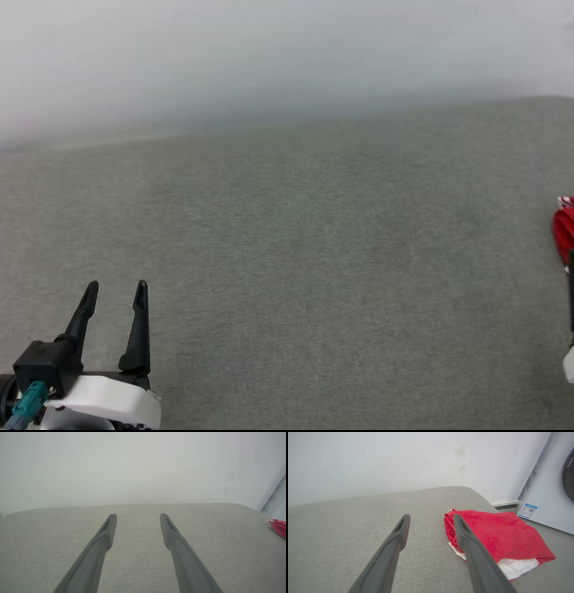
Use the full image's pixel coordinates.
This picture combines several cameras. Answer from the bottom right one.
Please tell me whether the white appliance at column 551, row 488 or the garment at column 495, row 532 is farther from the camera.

I'd go with the white appliance.

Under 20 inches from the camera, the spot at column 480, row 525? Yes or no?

yes

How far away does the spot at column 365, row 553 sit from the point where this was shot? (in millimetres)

228 millimetres, roughly.

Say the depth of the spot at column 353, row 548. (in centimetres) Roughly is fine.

24 centimetres or so.

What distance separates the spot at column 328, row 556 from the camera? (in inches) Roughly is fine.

It's about 9 inches away.

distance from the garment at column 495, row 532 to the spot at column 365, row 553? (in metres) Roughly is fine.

Looks like 0.29 metres.

